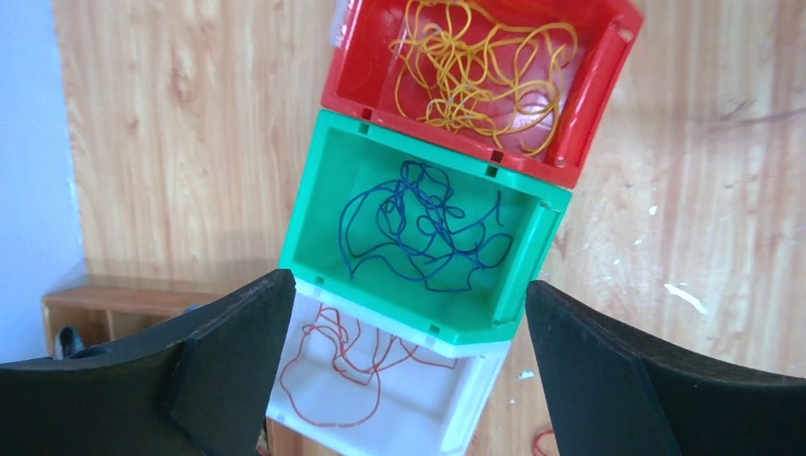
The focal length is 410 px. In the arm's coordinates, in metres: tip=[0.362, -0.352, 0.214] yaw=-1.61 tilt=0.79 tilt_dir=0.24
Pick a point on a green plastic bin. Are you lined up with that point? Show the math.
Green plastic bin: at (359, 151)
Going straight down, the gripper lands at: (477, 227)
Offset right in the image ≈ -0.096 m
Offset up in the image ≈ 0.060 m
Image right, in the arm's axes = (cos(yaw), sin(yaw)) = (cos(-1.61), sin(-1.61)) = (-0.039, -0.999)
Image up, in the arm's axes = (-sin(yaw), cos(yaw)) = (0.999, -0.039)
Move = offset right × image right + offset up × image up = -0.096 × (-0.039, -0.999) + 0.060 × (0.999, -0.039) = (0.064, 0.094) m
Target = tip + move = (0.362, -0.352) + (0.064, 0.094) = (0.426, -0.258) m
Length of the move = √(0.064² + 0.094²) = 0.114 m
Lined up (within 0.02 m)? 0.114 ≥ 0.02, so no
